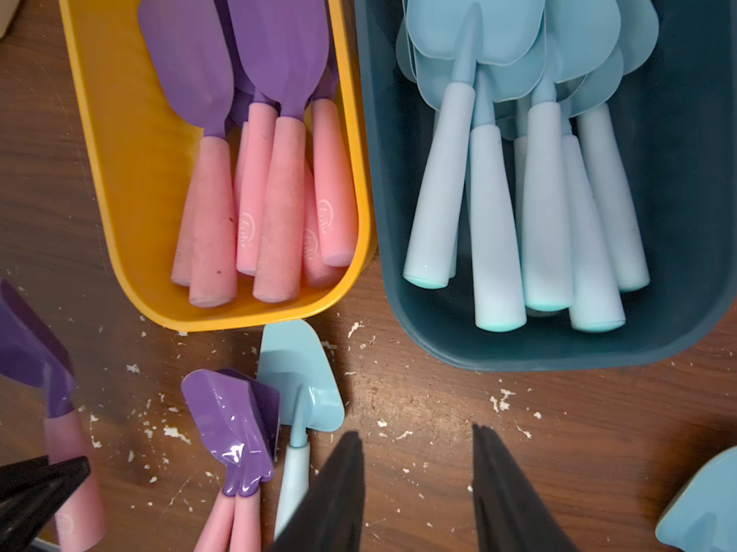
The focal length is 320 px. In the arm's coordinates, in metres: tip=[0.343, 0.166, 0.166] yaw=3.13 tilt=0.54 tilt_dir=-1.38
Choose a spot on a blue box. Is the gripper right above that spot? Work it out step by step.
Blue box: at (709, 225)
Where the gripper would land: (423, 352)
Offset right in the image ≈ 0.142 m
Offset up in the image ≈ 0.074 m
Image right, in the arm's axes = (cos(yaw), sin(yaw)) = (cos(3.13), sin(3.13)) = (-1.000, 0.012)
Image up, in the arm's axes = (-sin(yaw), cos(yaw)) = (-0.012, -1.000)
Move = offset right × image right + offset up × image up = 0.142 × (-1.000, 0.012) + 0.074 × (-0.012, -1.000) = (-0.143, -0.072) m
Goal = tip + move = (0.343, 0.166) + (-0.143, -0.072) = (0.200, 0.094) m
Length of the move = √((-0.143)² + (-0.072)²) = 0.160 m
Lined up (within 0.02 m)? 0.160 ≥ 0.02, so no
